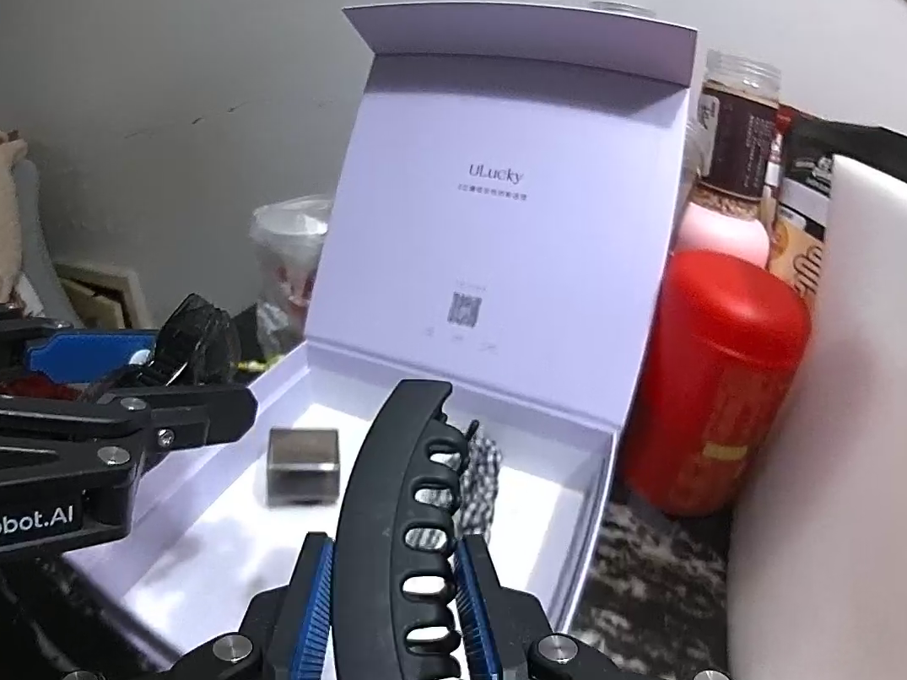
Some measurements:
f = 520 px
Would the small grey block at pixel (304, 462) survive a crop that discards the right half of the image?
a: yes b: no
a
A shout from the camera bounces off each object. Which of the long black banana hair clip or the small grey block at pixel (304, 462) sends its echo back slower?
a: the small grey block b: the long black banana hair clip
a
